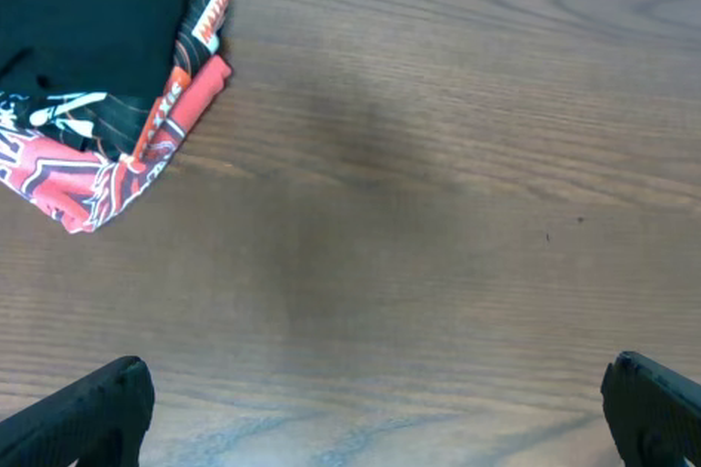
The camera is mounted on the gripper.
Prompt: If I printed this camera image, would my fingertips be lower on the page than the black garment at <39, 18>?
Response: yes

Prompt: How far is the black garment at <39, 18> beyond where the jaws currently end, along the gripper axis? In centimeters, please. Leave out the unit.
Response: 26.5

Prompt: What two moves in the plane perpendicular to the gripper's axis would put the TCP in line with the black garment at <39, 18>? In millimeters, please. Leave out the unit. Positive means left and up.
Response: (+224, +48)

